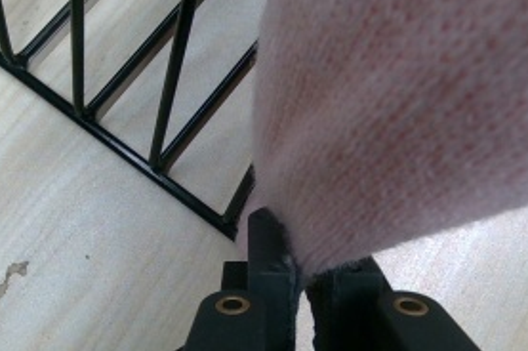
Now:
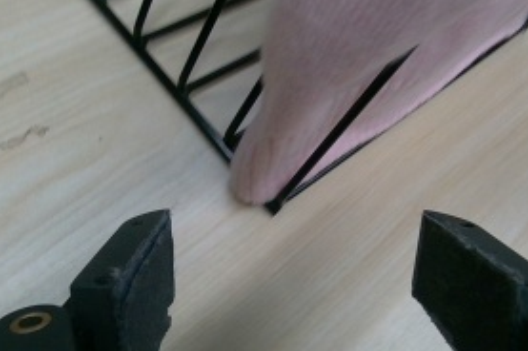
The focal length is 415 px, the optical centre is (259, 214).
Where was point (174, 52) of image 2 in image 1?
[130, 113]
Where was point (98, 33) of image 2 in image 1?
[34, 115]
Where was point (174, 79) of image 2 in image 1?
[142, 148]
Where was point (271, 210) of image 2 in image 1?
hidden
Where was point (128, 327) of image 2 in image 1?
on the gripper
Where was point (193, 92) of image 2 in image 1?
[170, 159]
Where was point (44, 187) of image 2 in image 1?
[51, 334]
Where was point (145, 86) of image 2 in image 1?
[114, 171]
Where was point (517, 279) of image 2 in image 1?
on the gripper
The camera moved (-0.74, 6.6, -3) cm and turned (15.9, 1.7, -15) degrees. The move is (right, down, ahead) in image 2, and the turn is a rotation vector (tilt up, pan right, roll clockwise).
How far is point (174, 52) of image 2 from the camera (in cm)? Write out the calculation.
Same point in image 1: (130, 113)
Lens distortion: small
Corrected for the turn = (130, 113) rotated by (-15.9, -1.7, 15) degrees = (137, 198)
Shift in y = 198 - 52 = 146 px
Pixels from centre = 198 - 214 = -16 px
Depth = (focal length * move down - pixels from centre * move ahead) / shift = (415 * 6.6 - (-16) * (-3)) / 146 = (2739 - 48) / 146 = 2691 / 146 = 18.4 cm
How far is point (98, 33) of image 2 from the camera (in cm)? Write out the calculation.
Same point in image 1: (34, 115)
Lens distortion: small
Corrected for the turn = (34, 115) rotated by (-15.9, -1.7, 15) degrees = (46, 176)
Shift in y = 176 - 33 = 143 px
Pixels from centre = 176 - 214 = -38 px
Depth = (focal length * move down - pixels from centre * move ahead) / shift = (415 * 6.6 - (-38) * (-3)) / 143 = (2739 - 114) / 143 = 2625 / 143 = 18.4 cm
